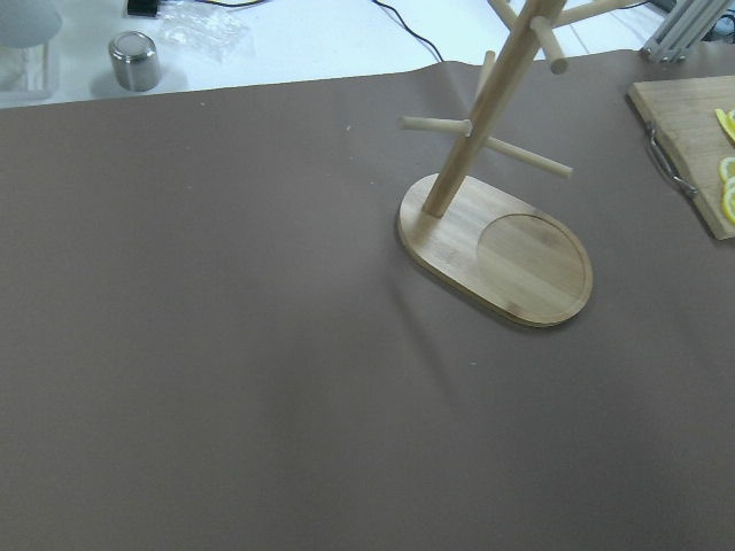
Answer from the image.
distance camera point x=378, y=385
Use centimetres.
~47.8 cm

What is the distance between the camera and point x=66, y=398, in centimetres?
~42.5 cm

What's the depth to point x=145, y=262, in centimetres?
~48.9 cm

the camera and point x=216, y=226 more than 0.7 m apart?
no

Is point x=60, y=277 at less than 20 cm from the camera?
no

